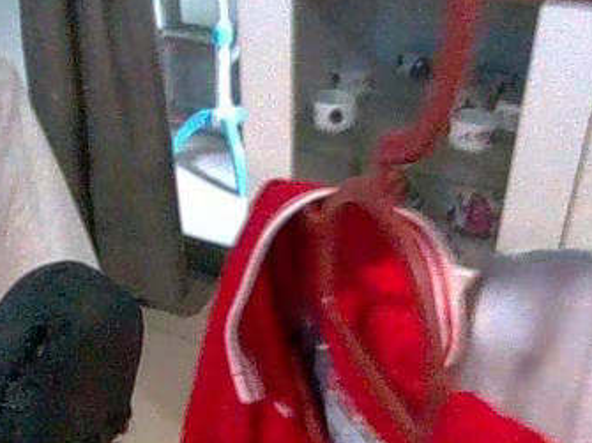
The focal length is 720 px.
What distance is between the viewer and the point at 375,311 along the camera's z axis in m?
0.267

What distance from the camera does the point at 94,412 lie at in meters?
0.080

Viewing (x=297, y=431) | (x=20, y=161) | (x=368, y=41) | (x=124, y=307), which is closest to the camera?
(x=124, y=307)

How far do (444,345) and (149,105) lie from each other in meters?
1.095

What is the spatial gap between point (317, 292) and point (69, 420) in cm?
20.1

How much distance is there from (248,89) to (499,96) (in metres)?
0.292

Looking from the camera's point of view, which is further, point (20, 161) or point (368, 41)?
point (368, 41)

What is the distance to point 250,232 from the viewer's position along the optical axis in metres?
0.270

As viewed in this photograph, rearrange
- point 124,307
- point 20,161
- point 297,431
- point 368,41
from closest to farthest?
1. point 124,307
2. point 297,431
3. point 20,161
4. point 368,41

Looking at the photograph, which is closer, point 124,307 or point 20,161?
point 124,307

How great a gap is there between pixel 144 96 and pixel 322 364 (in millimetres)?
1056

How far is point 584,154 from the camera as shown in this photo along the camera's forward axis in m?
0.687

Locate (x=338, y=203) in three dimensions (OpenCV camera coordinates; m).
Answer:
(0.014, -0.006, 0.246)

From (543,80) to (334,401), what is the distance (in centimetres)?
50.0

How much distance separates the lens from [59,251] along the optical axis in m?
0.412

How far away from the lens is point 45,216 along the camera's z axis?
0.414 metres

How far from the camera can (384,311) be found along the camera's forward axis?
10.44 inches

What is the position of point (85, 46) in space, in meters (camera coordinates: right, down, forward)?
(-0.358, -0.297, 1.242)

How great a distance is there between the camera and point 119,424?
86 mm

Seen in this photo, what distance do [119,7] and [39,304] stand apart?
1190mm

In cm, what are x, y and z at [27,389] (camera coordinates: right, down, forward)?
(-2.7, 1.7, 7.2)

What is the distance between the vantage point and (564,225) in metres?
0.729
